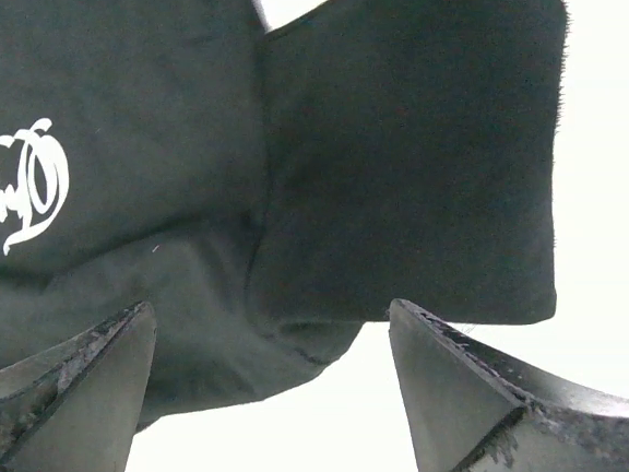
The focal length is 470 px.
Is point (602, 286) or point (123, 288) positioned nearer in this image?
point (602, 286)

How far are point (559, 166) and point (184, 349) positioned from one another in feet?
0.731

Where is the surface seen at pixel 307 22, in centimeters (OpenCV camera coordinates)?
(-0.4, -10.0, 22.5)

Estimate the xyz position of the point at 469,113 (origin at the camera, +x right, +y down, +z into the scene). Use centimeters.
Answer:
(6.7, -5.3, 21.4)

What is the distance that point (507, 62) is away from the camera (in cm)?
20.8

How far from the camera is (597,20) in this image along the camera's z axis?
206 mm

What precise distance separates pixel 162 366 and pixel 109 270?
0.225ft

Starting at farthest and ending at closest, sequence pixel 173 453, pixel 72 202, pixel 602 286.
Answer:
pixel 173 453 → pixel 72 202 → pixel 602 286

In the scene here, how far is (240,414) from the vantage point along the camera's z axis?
294 mm

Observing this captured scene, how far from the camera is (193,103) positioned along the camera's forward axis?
24.7 centimetres

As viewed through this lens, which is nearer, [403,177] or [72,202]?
[403,177]

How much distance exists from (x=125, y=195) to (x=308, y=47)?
0.133 metres

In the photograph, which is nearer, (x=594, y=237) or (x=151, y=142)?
(x=594, y=237)

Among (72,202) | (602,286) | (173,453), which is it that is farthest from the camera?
(173,453)

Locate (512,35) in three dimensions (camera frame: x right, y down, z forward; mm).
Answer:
(82, -84, 207)

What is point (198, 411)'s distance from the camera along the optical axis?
0.984ft

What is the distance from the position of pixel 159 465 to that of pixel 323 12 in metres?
0.304

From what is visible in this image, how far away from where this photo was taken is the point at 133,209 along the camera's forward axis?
27.0 centimetres

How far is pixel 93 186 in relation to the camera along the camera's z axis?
272mm

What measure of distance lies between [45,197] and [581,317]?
1.005 ft

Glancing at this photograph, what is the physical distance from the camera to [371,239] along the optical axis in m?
0.237

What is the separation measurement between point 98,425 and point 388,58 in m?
0.190

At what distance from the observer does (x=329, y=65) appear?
0.227m
